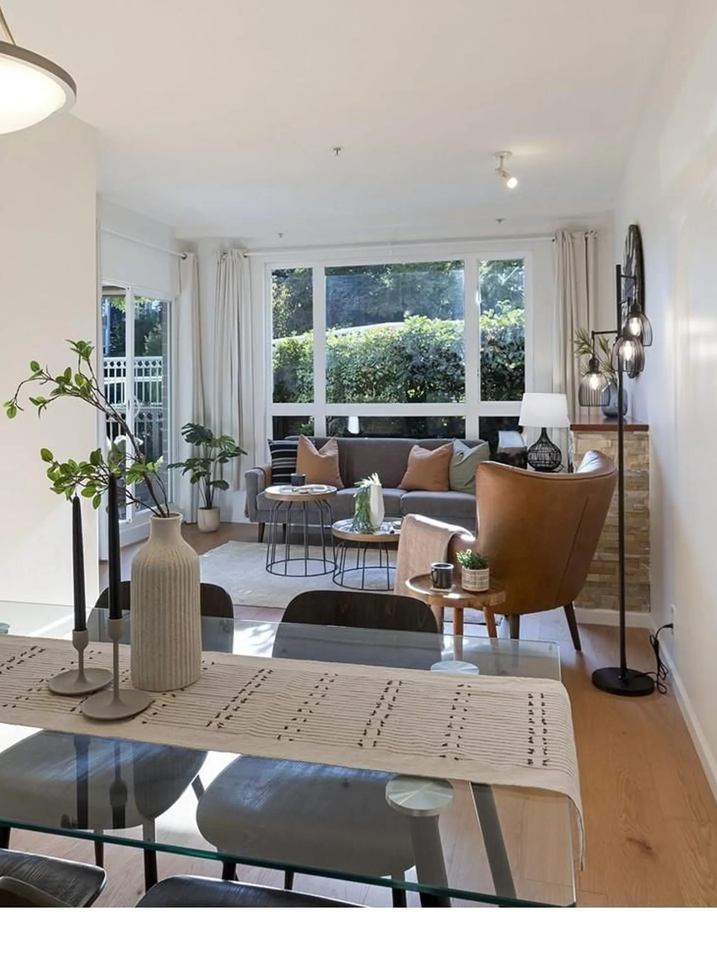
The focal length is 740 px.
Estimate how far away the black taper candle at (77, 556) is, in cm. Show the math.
Opposite edges: (77, 496), (80, 632)
Real span ≈ 24.2 cm
Span in pixels = √((80 - 77)² + (632 - 496)²) = 136 px
Depth = focal length × real span / span in pixels = 740 × 24.2 / 136 = 131.7 cm
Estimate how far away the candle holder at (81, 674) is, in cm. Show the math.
Opposite edges: (79, 630), (79, 697)
Real span ≈ 12.6 cm
Span in pixels = 697 - 630 = 67 px
Depth = focal length × real span / span in pixels = 740 × 12.6 / 67 = 139.2 cm
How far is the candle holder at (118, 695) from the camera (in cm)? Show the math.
Opposite edges: (122, 619), (88, 719)
Real span ≈ 18.6 cm
Span in pixels = √((122 - 88)² + (719 - 619)²) = 106 px
Depth = focal length × real span / span in pixels = 740 × 18.6 / 106 = 129.8 cm
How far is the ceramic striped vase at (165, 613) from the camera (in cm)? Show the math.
Opposite edges: (167, 514), (167, 692)
Real span ≈ 32.7 cm
Span in pixels = 692 - 514 = 178 px
Depth = focal length × real span / span in pixels = 740 × 32.7 / 178 = 135.9 cm
